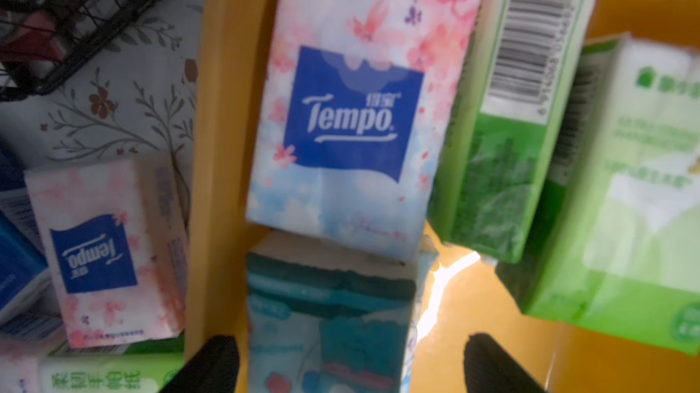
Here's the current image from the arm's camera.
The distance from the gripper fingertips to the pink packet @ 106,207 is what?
approx. 107 mm
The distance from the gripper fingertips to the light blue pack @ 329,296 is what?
approx. 20 mm
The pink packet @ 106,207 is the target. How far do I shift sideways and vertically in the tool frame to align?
95 mm to the left; 20 mm up
